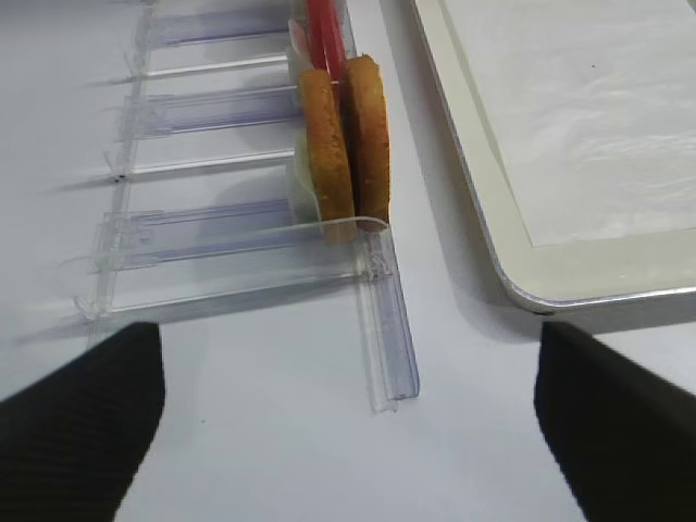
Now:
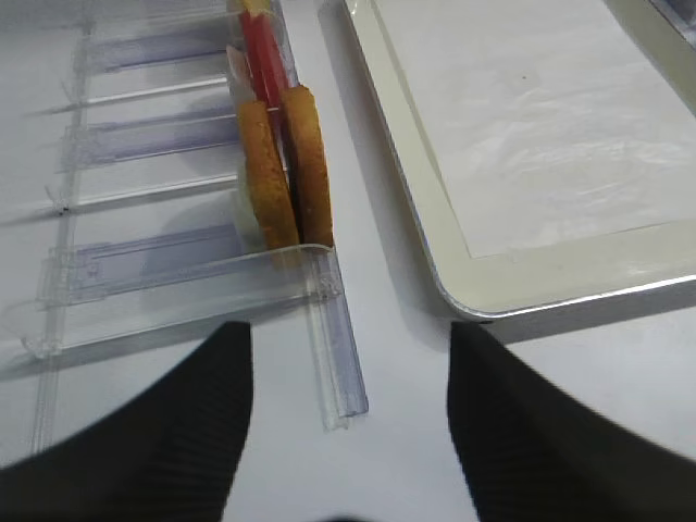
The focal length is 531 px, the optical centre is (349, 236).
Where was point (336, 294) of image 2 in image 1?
[388, 274]
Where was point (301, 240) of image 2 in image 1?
[357, 213]
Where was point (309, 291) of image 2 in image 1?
[359, 271]
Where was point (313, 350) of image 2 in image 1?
[362, 330]
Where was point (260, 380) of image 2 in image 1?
[307, 355]
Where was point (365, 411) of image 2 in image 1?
[415, 395]
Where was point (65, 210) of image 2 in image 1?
[121, 177]
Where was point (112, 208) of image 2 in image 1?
[167, 177]
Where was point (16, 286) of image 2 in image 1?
[71, 248]
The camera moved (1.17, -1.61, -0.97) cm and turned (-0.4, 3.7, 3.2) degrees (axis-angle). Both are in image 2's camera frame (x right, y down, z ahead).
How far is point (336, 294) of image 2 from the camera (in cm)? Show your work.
Match in image 1: (388, 274)
Lens distortion: small
With the camera's turn undone = (388, 274) rotated by (0.4, -3.7, -3.2) degrees = (356, 269)
Disparity in y = 269 - 294 = -25 px
Pixels from centre = 269 - 236 = 33 px
Depth = (focal length * move down - pixels from centre * move ahead) / disparity = (531 * (-1.61) - 33 * (-0.97)) / (-25) = (-854.91 - (-32.01)) / (-25) = -822.9 / (-25) = 32.9 cm
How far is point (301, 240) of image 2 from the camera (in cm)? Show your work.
Match in image 1: (357, 213)
Lens distortion: small
With the camera's turn undone = (357, 213) rotated by (0.4, -3.7, -3.2) degrees = (321, 210)
Disparity in y = 210 - 240 = -30 px
Pixels from centre = 210 - 236 = -26 px
Depth = (focal length * move down - pixels from centre * move ahead) / disparity = (531 * (-1.61) - (-26) * (-0.97)) / (-30) = (-854.91 - 25.22) / (-30) = -880.13 / (-30) = 29.3 cm
